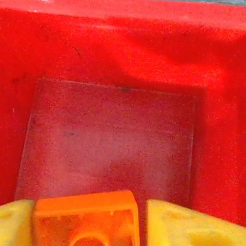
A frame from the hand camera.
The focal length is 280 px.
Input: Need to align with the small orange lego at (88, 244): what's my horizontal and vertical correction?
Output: 0.001 m to the left; 0.007 m down
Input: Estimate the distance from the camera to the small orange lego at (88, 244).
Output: 0.091 m
